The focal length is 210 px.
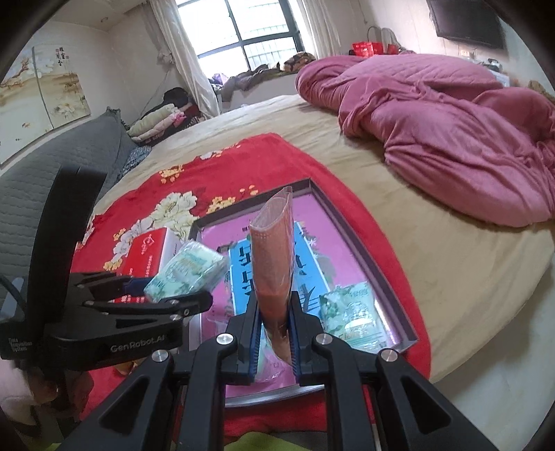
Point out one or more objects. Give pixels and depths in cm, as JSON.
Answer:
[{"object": "tissue pack", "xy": [349, 312], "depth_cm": 17.8}, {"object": "tray", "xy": [339, 243], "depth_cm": 27.6}]

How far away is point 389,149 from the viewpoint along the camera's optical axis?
1.155ft

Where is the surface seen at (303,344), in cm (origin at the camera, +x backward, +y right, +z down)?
(-7.4, 1.1, 3.9)

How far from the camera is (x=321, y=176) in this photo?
39.7cm

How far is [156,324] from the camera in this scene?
0.097 metres

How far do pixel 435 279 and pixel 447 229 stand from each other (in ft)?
0.325

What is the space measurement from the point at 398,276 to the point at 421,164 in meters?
0.208

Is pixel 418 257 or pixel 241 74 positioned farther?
pixel 241 74

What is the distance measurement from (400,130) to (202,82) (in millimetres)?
2504

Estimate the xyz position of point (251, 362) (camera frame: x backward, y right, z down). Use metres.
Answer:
(-0.067, -0.008, 0.043)

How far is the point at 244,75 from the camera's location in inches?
86.64

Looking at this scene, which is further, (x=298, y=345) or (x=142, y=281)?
(x=142, y=281)

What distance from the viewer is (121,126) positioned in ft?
4.432

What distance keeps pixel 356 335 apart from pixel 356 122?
501mm

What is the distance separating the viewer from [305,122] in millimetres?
744

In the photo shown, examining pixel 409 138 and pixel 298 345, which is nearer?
pixel 298 345

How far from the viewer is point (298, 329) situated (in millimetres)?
82

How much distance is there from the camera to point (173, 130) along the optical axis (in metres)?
1.614
